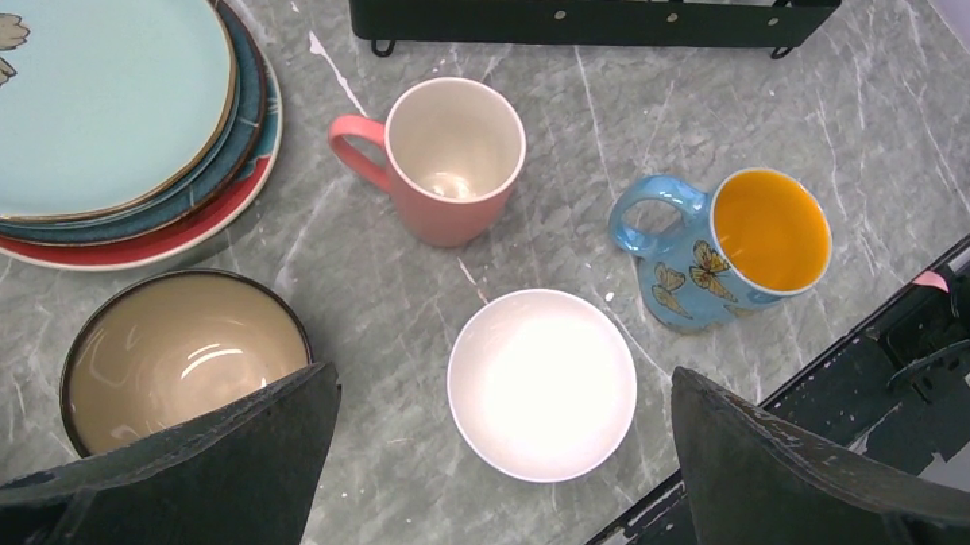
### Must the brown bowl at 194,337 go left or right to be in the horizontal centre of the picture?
right

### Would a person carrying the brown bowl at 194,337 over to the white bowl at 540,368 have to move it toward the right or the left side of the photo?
right

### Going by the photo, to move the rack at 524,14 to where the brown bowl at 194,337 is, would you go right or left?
left

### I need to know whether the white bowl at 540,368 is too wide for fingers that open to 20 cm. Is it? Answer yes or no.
no

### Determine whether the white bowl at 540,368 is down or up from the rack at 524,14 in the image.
down

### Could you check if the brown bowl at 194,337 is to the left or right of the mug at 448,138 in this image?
left

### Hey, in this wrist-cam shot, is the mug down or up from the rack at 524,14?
down

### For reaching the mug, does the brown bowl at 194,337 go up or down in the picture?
up

